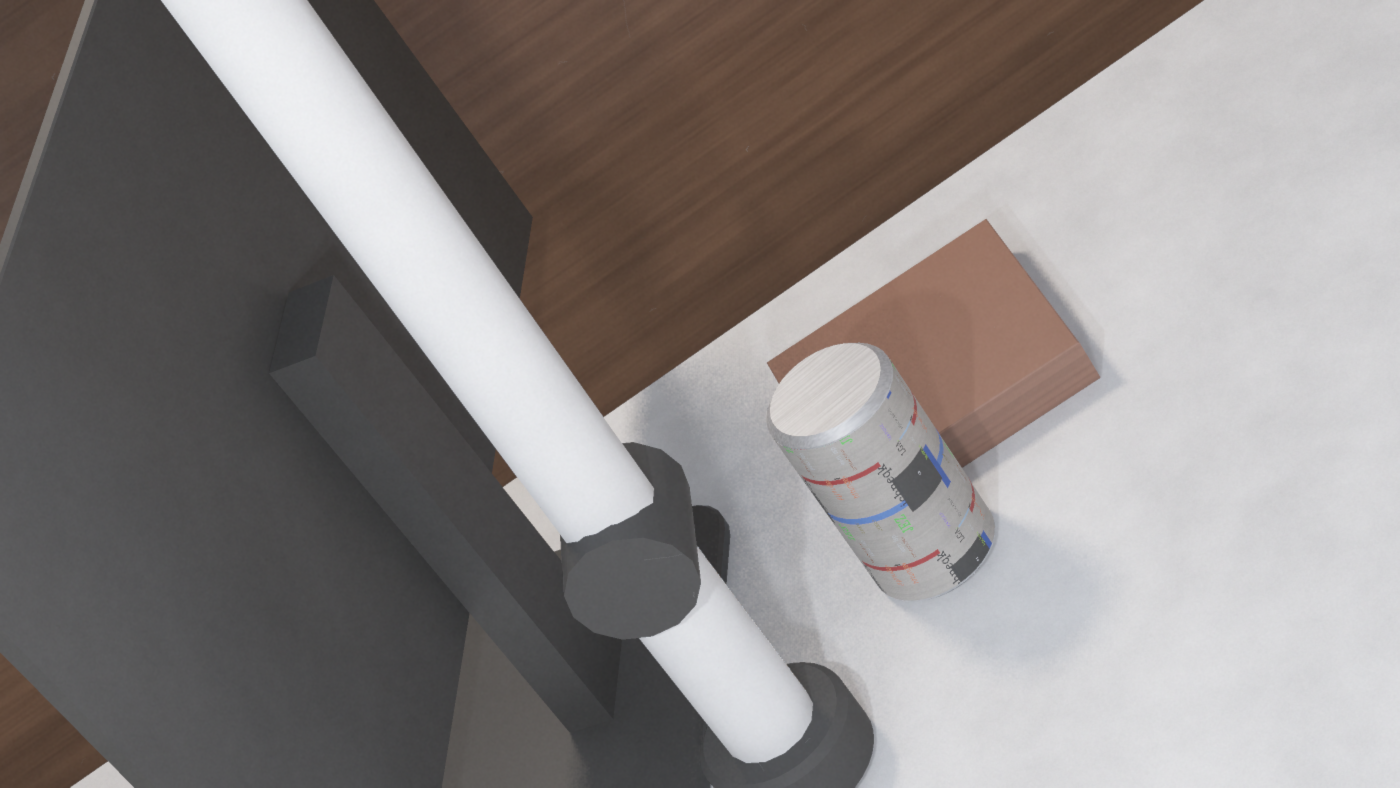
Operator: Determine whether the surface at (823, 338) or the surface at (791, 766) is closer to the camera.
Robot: The surface at (791, 766)
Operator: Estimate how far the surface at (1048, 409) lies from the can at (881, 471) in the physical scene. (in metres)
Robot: 0.14 metres
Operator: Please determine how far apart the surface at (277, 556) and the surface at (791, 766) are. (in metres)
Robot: 0.26 metres
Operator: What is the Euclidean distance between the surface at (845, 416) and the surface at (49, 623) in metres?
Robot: 0.41 metres
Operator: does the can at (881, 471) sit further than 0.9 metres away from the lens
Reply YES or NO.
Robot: YES
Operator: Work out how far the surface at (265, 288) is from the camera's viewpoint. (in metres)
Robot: 1.44 metres
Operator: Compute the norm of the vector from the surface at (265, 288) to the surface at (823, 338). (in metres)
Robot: 0.34 metres
